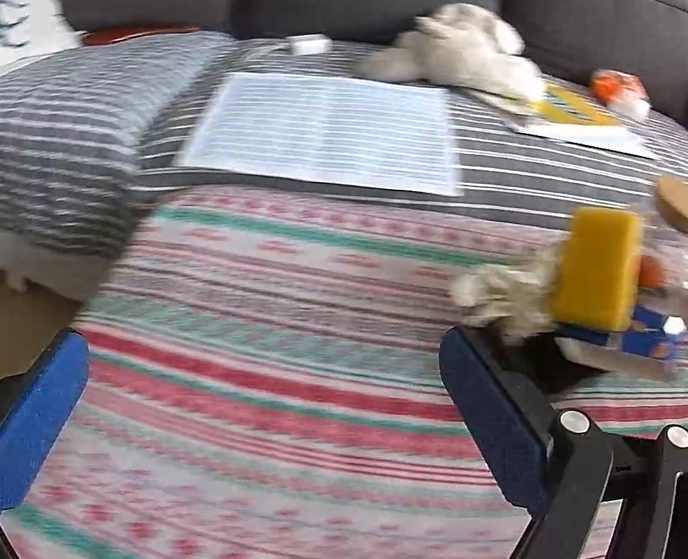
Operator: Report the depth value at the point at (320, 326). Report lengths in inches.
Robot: 13.1 in
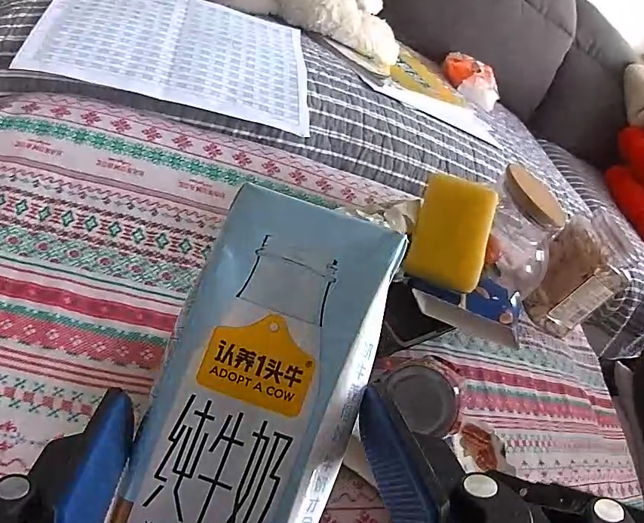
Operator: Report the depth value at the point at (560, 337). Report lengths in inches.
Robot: 21.2 in
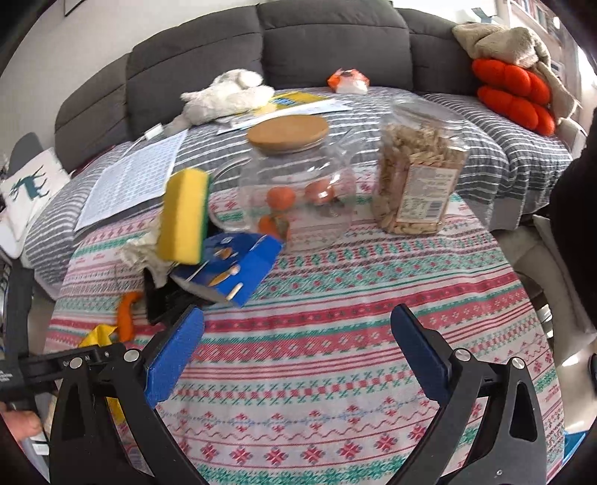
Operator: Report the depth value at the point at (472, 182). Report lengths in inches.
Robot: 15.4 in
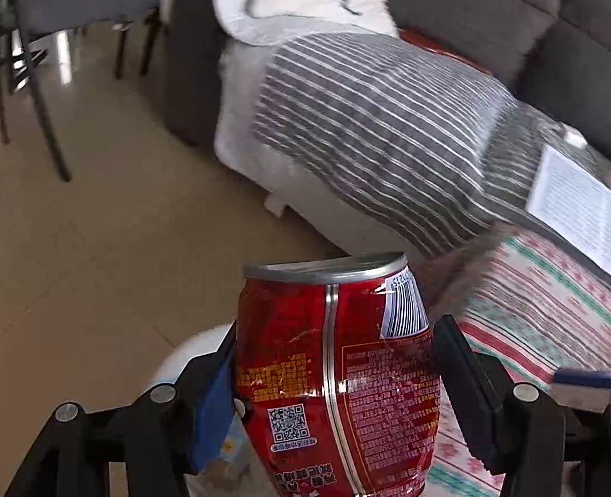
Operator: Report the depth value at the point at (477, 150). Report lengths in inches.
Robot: 18.9 in
